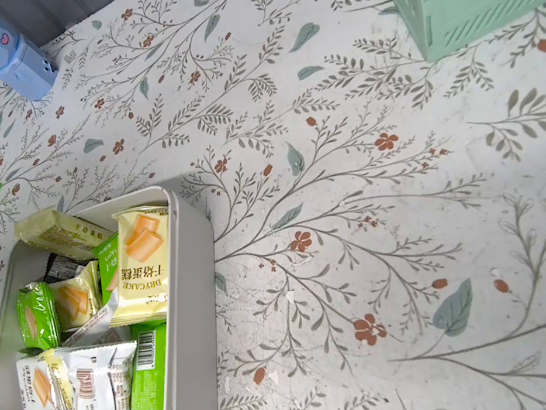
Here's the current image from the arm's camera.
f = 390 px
- distance from camera to the pale yellow packet near (144, 224): 11.5 inches
- the pale yellow packet near (144, 224) width estimate: 1.5 inches
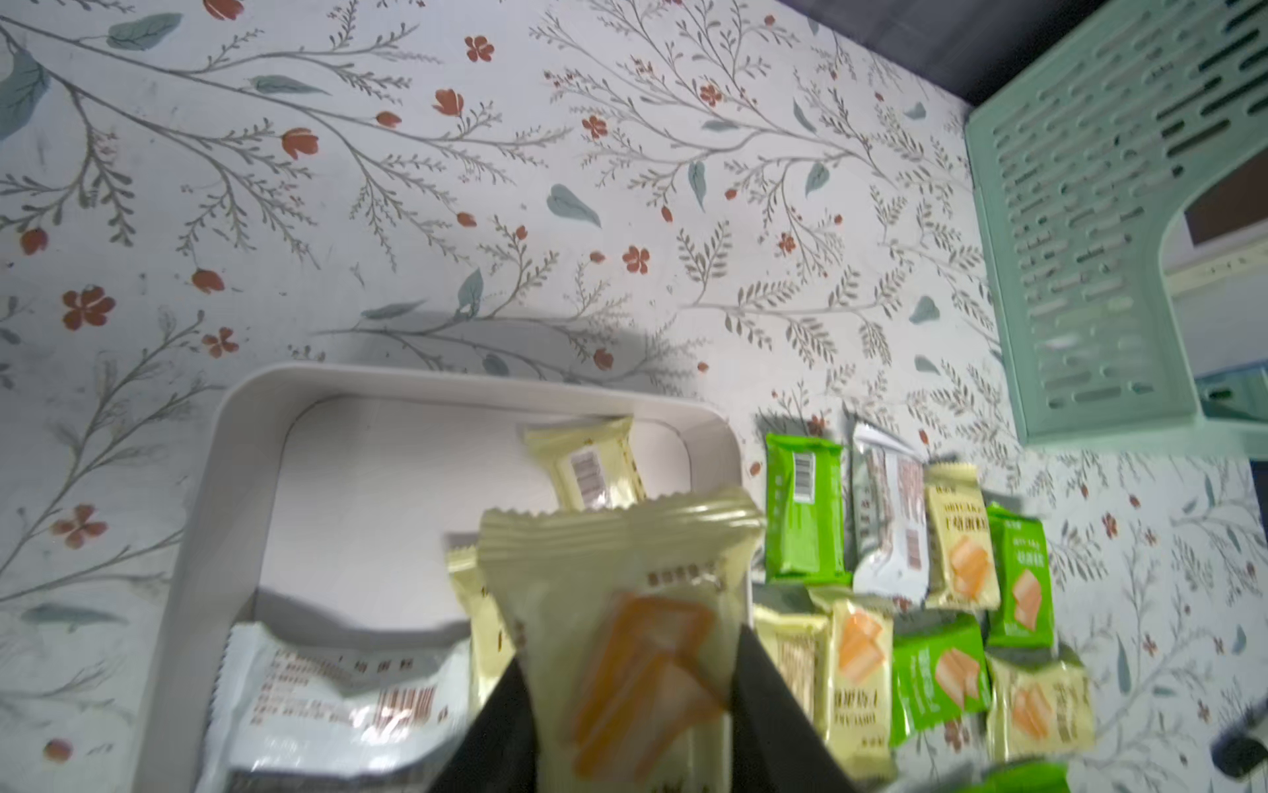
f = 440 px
- distance from camera to the white packet near (887, 469): 10.1 inches
- the white packet near (887, 469) width estimate: 1.7 inches
